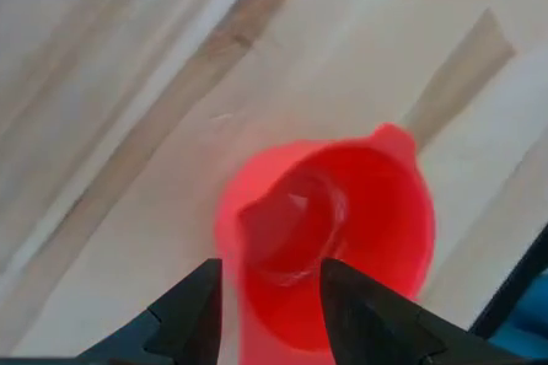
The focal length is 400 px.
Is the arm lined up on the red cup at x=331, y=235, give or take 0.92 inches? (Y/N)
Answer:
N.
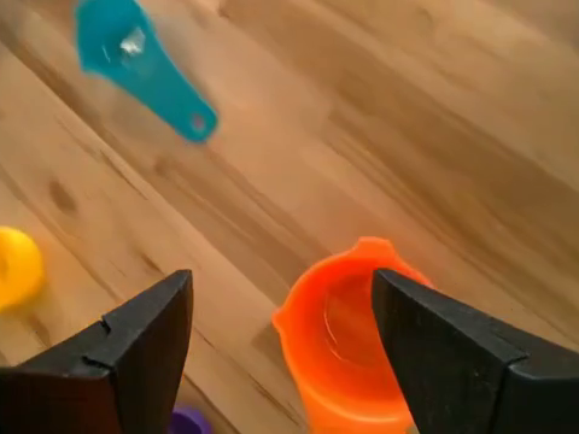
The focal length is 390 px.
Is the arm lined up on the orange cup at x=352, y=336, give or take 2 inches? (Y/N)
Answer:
N.
